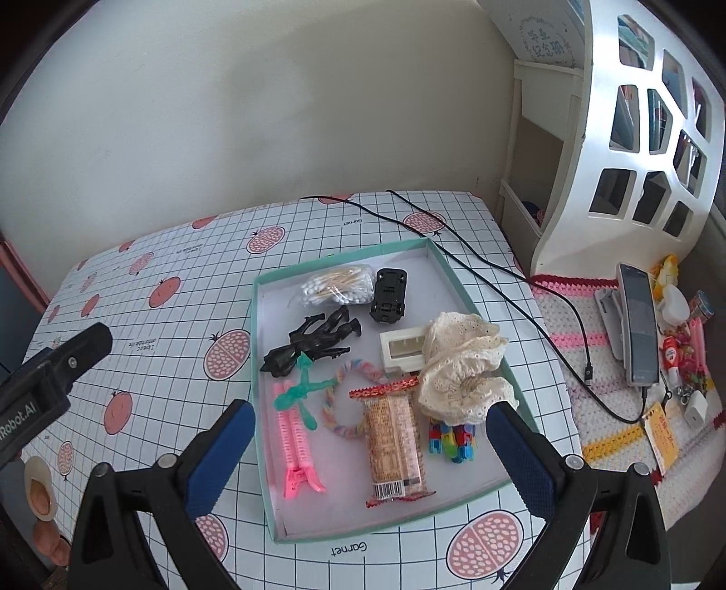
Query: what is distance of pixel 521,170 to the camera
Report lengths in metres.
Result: 0.462 m.
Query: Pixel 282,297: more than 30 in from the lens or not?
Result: Nope.
